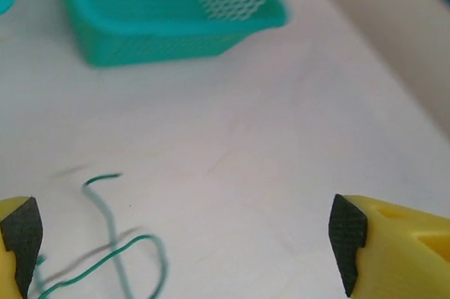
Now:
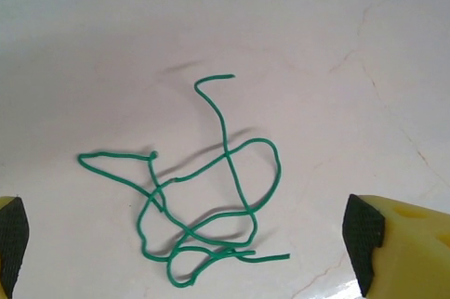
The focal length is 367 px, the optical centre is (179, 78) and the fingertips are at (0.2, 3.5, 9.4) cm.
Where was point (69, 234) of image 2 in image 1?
out of view
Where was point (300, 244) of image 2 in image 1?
out of view
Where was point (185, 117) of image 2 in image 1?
[74, 218]
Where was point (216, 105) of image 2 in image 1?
[105, 204]
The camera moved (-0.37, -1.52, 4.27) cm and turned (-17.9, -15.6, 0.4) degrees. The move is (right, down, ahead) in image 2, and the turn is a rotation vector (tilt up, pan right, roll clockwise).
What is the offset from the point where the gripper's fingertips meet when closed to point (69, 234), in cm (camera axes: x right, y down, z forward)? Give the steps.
Match in image 1: out of view, so can't triangulate
Estimated depth ≈ 25.5 cm
Right of the camera ≈ -7.8 cm
Down from the camera ≈ 11.0 cm
From the fingertips = (right, down, depth) - fingertips = (-7.8, 11.0, 25.5) - (0.2, 3.5, 9.4) = (-8.0, 7.5, 16.1) cm
Would closing now pinch that exact spot? no
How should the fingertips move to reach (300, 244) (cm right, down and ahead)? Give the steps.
Match in image 1: out of view, so can't triangulate
Estimated depth ≈ 27.9 cm
Right of the camera ≈ 9.3 cm
Down from the camera ≈ 12.8 cm
From the fingertips = (right, down, depth) - fingertips = (9.3, 12.8, 27.9) - (0.2, 3.5, 9.4) = (9.1, 9.3, 18.5) cm
Would closing now pinch that exact spot? no
